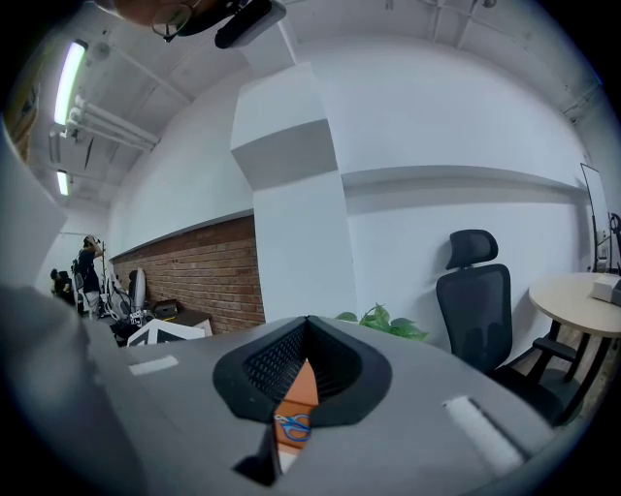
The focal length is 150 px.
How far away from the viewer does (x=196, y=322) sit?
83.8 centimetres

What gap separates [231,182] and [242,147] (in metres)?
0.319

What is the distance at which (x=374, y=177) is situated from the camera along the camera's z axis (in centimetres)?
62.1

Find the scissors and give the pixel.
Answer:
(291,426)

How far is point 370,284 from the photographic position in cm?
69.4

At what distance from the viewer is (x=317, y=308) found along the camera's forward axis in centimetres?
56.0

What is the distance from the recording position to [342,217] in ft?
1.799

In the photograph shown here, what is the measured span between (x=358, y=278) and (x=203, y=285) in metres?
1.122

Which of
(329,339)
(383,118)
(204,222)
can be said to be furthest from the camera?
(204,222)

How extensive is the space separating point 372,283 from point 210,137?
1.500 metres

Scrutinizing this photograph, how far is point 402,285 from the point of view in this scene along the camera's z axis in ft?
2.149

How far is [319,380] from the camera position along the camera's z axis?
8.1 centimetres

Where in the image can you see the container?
[298,388]

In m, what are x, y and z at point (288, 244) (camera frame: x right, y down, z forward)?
(-0.093, 0.002, 0.599)

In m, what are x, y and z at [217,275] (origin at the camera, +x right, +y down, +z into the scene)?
(-0.667, 0.226, 0.933)

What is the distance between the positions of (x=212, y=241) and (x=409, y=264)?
1247mm

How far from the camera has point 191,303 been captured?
1012 mm

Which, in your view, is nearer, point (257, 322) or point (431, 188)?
point (431, 188)

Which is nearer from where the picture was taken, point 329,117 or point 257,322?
point 329,117
